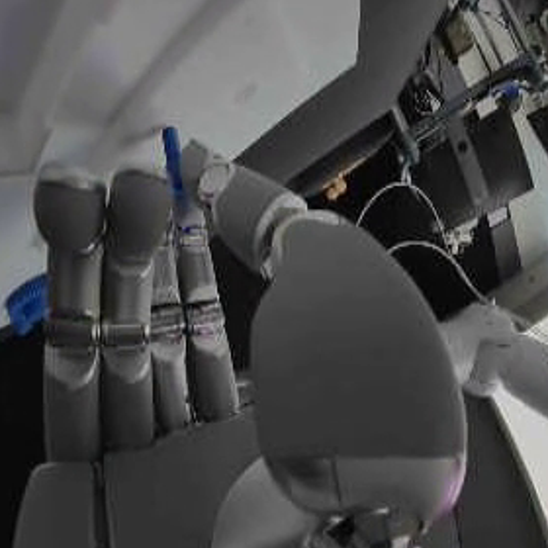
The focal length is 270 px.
How far back from the lens is the point at (102, 92) (centimetres)? Say it as you would aloud.
Eight centimetres
How far back from the lens is the point at (141, 10) (centimetres)? Say it as you would aloud.
Six centimetres
How far back from the lens is the point at (312, 179) (centimetres)? Say it as you would aloud.
One hundred thirty-two centimetres
